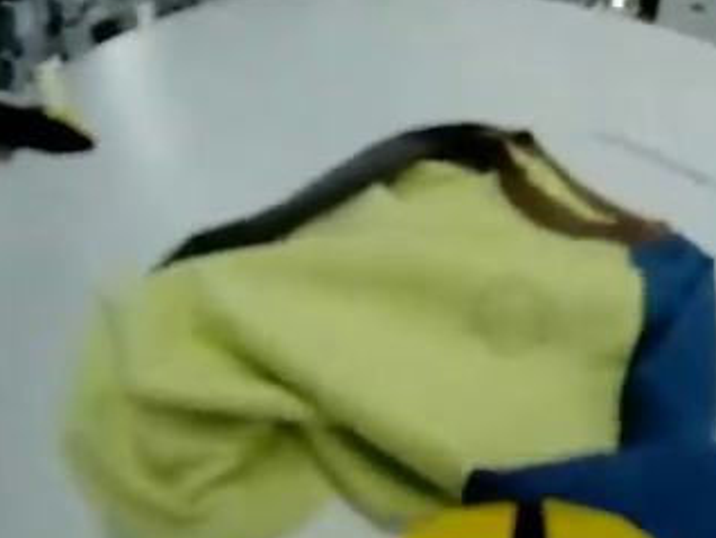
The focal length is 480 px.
### So how far away from us is the spot at pixel 496,7 in this picture? Don't use digits.
eight hundred thirty-one millimetres

### So how far away from us is the spot at pixel 262,187 in this picture? Don't use digits.
three hundred fifty-eight millimetres

### So how far away from us is the spot at pixel 431,392 in this picture? Don't use digits.
one hundred seventy-four millimetres

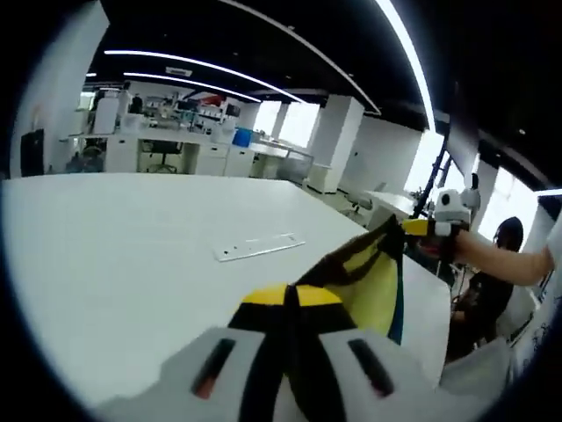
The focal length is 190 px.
### So how far away from us is the spot at pixel 384,152 in this picture? Don't use digits.
four thousand four hundred twenty-eight millimetres

### So how far away from us is the spot at pixel 185,197 in this picture? Don't use digits.
six hundred millimetres

### So how far away from us is the spot at pixel 441,172 in this picture? Don't use digits.
one thousand four hundred forty-three millimetres

